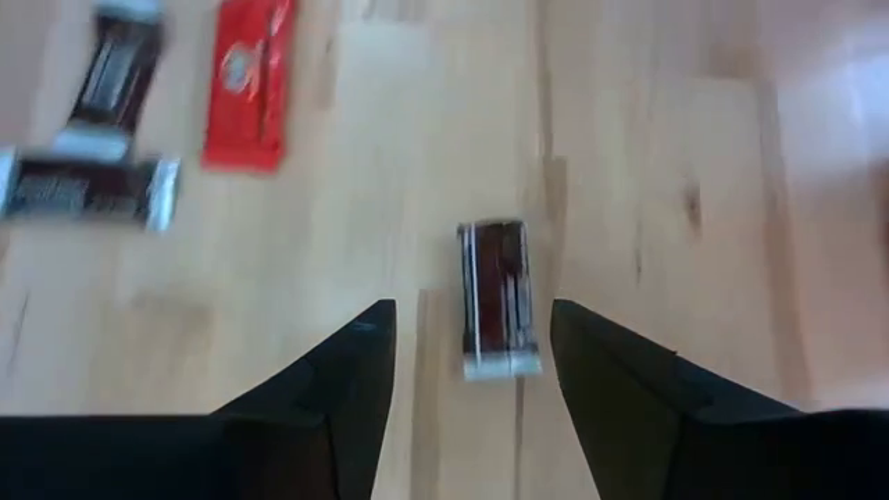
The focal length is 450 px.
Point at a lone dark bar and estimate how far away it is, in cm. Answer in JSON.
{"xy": [499, 295], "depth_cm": 19.6}
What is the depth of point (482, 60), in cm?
22.2
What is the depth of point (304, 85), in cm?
21.4
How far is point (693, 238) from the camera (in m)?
0.214
